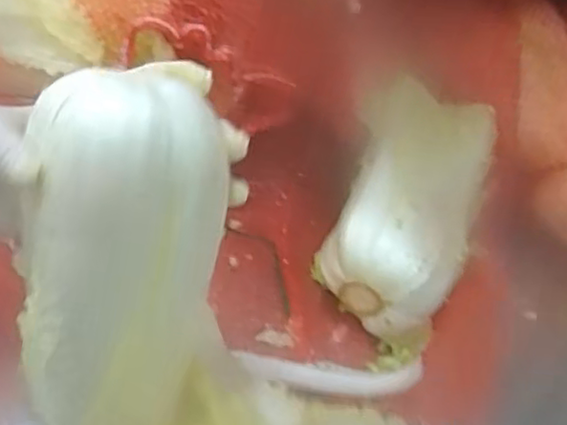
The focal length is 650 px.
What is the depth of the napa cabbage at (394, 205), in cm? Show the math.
Edges: (442, 101), (369, 333)
Physical span: about 19.9 cm
Apparent span = sqrt((442 - 369)^2 + (333 - 101)^2) = 243 px
Distance from the camera = focal length * physical span / apparent span = 650 * 19.9 / 243 = 53.2 cm
